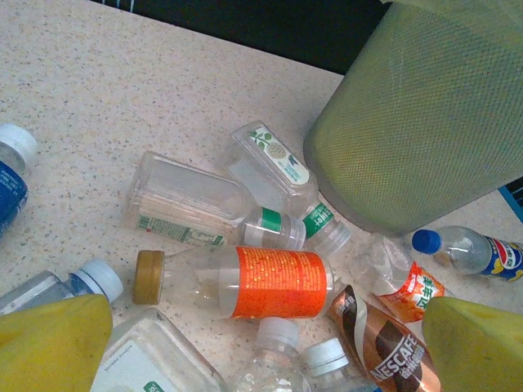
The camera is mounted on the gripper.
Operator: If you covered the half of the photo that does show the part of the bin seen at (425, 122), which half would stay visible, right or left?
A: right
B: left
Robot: B
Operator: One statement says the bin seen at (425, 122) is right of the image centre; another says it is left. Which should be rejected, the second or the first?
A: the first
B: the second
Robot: B
